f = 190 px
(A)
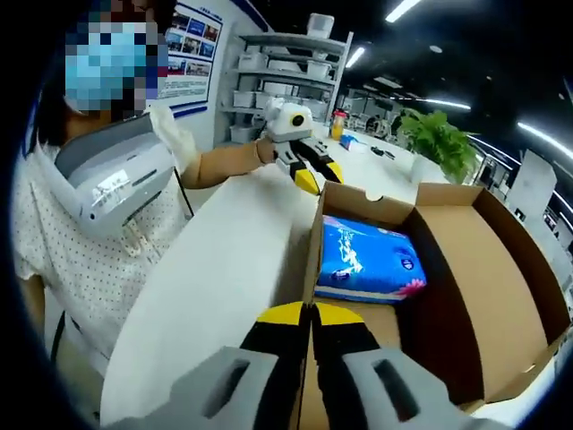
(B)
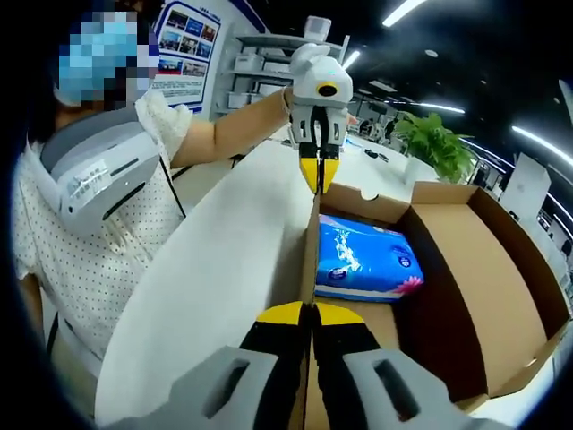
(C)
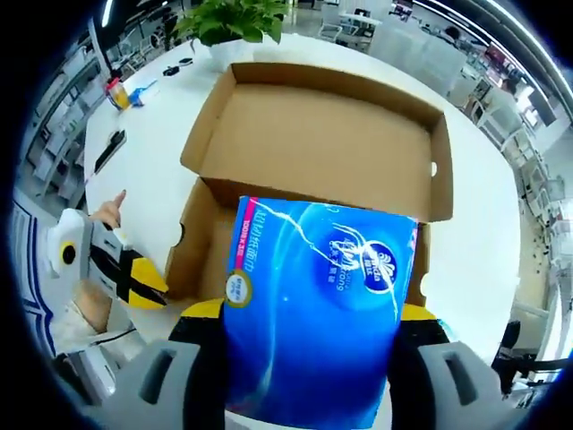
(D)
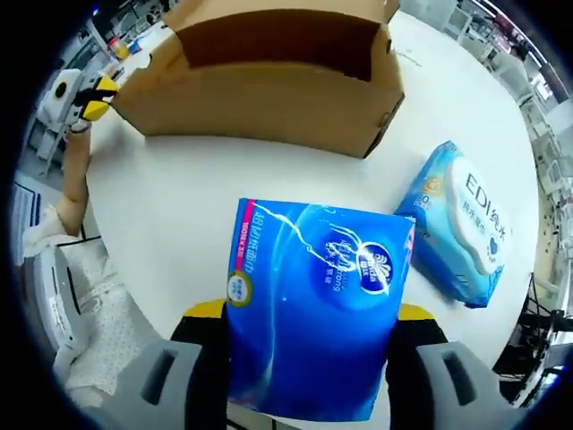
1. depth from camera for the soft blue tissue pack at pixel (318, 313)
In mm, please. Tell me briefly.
Roughly 67 mm from the viewpoint.
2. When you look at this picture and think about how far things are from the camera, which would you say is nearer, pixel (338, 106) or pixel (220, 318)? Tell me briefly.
Pixel (220, 318), I think.
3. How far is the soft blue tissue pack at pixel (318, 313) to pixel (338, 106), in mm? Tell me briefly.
Roughly 120 mm in a straight line.
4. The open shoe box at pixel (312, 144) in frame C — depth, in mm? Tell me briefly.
That's 203 mm.
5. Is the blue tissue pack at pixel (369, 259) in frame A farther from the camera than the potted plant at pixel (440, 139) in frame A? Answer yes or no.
no
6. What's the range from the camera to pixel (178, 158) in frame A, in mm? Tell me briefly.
I'd say 327 mm.
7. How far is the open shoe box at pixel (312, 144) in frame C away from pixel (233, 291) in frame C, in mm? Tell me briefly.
180 mm or so.
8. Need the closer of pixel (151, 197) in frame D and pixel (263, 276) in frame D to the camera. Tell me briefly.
I'd say pixel (263, 276) in frame D.
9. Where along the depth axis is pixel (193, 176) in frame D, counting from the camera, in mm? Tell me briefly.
Roughly 163 mm from the viewpoint.
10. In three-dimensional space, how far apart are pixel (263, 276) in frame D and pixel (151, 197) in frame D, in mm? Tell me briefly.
approx 179 mm
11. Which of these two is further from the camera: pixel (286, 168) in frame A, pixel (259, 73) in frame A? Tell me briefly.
Pixel (259, 73) in frame A lies farther out.
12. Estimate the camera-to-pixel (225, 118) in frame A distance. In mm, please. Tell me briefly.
It's 2234 mm away.
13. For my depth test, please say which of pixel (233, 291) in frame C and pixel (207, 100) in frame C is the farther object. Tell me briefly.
Pixel (207, 100) in frame C.
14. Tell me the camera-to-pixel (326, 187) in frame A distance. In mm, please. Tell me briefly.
Depth: 258 mm.
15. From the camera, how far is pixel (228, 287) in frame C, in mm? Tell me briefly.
Maybe 73 mm.
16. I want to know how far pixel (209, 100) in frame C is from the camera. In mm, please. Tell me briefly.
Around 172 mm.
